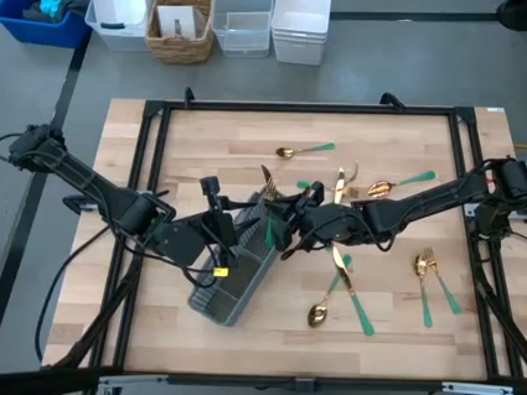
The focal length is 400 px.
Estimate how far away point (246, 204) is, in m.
0.78
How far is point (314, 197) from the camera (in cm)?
86.4
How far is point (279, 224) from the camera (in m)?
0.76
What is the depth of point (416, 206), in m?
0.71
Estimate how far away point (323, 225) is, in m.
0.69
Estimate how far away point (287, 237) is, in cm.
75.5
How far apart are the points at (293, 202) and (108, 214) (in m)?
0.35
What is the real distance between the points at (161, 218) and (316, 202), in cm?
33.3
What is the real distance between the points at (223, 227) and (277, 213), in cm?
17.9
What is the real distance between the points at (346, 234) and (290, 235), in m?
0.12
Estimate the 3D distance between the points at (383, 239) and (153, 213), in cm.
41.9
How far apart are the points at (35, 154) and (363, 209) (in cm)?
58.6
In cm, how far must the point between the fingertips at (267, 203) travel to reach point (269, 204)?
1.8
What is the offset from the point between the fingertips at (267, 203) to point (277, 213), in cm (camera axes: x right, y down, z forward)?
2.3, 1.9, -2.3
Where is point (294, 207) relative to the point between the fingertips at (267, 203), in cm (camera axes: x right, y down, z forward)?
6.0, 0.6, -2.4
